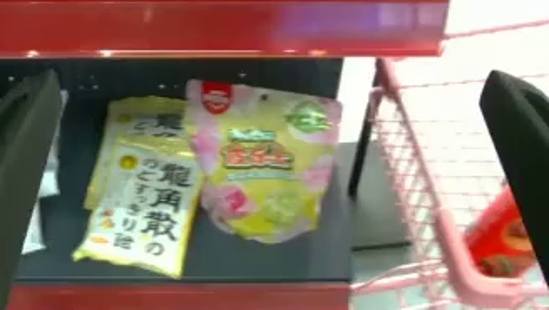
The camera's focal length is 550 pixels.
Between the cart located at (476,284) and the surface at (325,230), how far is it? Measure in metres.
0.274 metres.

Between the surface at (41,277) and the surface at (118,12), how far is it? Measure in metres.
0.438 metres.

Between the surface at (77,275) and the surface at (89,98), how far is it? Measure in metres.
0.282 metres.

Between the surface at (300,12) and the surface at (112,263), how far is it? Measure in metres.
0.443 metres.

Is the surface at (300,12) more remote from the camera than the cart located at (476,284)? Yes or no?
No.

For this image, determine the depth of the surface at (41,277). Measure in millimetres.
651 millimetres.

